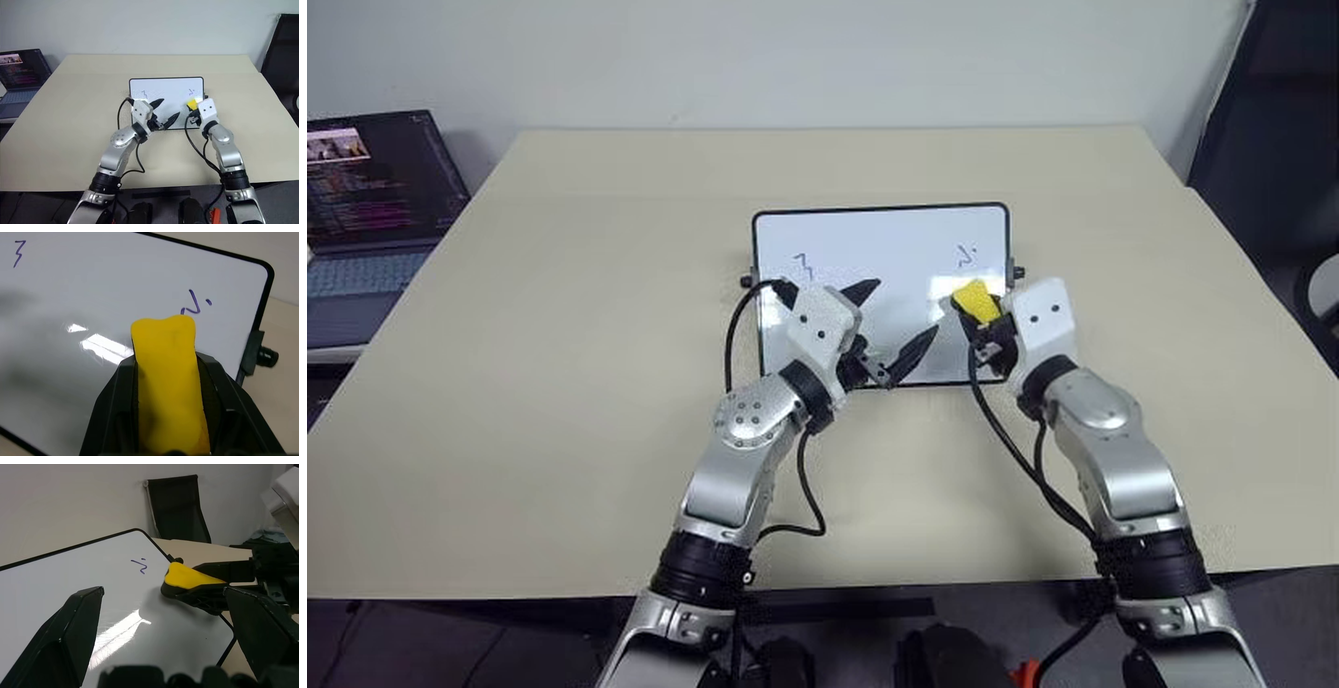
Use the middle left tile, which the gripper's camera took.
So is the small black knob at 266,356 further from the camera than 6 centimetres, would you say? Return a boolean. True
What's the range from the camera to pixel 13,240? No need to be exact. 20 centimetres
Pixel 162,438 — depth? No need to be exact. 8 centimetres
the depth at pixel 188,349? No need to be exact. 9 centimetres
